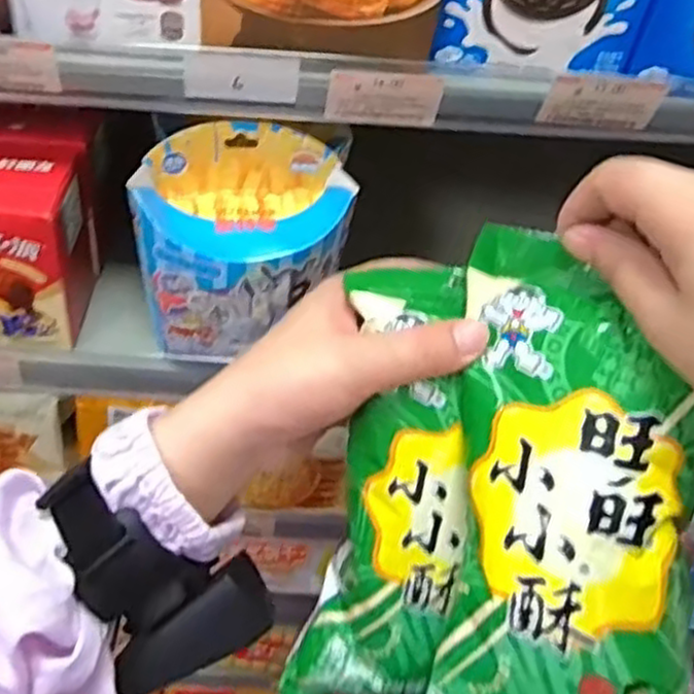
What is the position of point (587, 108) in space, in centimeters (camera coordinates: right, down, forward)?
(11.7, -11.8, 36.3)

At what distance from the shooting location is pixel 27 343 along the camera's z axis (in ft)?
1.38

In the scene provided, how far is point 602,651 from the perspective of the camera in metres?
0.28

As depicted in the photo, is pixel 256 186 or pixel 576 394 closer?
pixel 576 394

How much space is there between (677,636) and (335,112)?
0.25 m

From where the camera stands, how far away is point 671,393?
270mm

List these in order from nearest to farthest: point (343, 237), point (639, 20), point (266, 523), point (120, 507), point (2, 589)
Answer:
1. point (2, 589)
2. point (120, 507)
3. point (639, 20)
4. point (343, 237)
5. point (266, 523)

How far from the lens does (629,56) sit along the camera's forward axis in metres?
0.35

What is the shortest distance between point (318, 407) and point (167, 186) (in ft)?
0.57

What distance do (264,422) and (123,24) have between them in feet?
0.65

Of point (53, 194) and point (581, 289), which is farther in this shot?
point (53, 194)

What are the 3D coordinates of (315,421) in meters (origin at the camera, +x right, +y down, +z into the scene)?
(-0.013, 0.027, 0.301)

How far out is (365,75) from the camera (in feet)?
1.12

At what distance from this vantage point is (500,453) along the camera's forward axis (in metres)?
0.29

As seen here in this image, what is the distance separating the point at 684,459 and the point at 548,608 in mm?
67

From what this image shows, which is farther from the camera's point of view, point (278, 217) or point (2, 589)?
point (278, 217)

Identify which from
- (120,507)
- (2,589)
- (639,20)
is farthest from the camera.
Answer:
(639,20)

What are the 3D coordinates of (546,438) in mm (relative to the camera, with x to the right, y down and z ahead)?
(68, 29, 279)

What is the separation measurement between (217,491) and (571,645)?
13.5 cm

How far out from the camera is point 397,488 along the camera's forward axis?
1.044 ft

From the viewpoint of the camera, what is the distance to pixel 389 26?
33.1cm

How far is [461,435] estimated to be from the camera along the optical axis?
1.013 ft

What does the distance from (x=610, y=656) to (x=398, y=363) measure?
0.11 m
